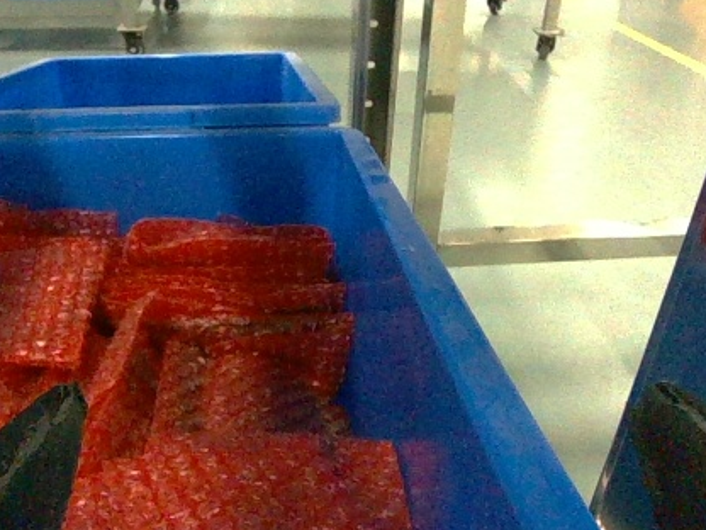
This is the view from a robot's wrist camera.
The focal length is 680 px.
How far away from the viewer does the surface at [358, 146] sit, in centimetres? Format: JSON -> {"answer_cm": 46.5}
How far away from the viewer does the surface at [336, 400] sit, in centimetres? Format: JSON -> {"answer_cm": 43.7}
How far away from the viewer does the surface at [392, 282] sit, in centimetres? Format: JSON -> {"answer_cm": 29.9}
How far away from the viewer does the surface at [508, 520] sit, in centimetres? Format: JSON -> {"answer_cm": 16.5}
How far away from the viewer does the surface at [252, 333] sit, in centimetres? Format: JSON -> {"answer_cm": 41.0}
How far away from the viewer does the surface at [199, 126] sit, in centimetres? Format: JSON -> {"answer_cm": 50.7}
